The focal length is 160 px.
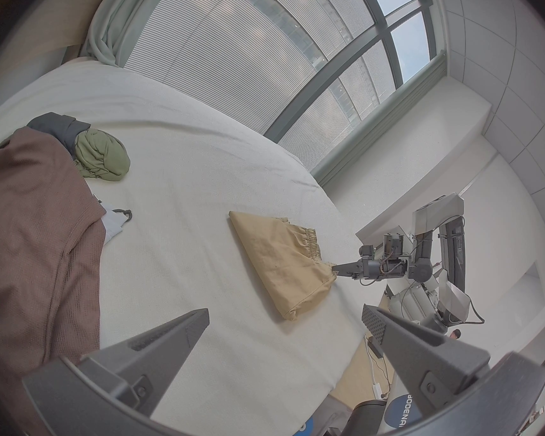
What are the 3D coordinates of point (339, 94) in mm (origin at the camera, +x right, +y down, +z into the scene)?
(618, -1200, 1297)

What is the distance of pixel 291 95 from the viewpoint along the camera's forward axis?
1.271 metres

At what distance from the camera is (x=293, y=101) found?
4.302 feet

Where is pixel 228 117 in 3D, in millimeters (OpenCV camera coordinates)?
(-312, -703, 1038)

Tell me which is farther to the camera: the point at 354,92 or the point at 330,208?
the point at 354,92

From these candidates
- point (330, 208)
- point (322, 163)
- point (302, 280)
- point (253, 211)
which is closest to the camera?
point (302, 280)

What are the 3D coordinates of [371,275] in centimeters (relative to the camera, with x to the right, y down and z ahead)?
(24.9, 14.4, 35.7)

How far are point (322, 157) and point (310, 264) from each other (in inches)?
72.70

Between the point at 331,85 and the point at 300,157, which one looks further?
the point at 300,157

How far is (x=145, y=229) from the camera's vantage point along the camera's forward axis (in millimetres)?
223

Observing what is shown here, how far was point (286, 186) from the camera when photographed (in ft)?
2.577

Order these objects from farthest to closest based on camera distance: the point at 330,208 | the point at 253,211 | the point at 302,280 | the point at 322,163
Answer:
1. the point at 322,163
2. the point at 330,208
3. the point at 253,211
4. the point at 302,280

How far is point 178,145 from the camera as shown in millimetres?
417

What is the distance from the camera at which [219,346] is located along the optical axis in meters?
0.179

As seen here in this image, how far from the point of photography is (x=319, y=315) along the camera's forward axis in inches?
13.47

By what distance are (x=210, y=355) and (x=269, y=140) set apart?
4.784 feet

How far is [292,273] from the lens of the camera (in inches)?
11.97

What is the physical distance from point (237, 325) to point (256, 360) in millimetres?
62

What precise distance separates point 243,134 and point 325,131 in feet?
3.521

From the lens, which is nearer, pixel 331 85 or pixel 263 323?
pixel 263 323

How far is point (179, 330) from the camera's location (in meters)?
0.061

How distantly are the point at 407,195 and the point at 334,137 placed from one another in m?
1.183

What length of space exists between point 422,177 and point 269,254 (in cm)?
215.2
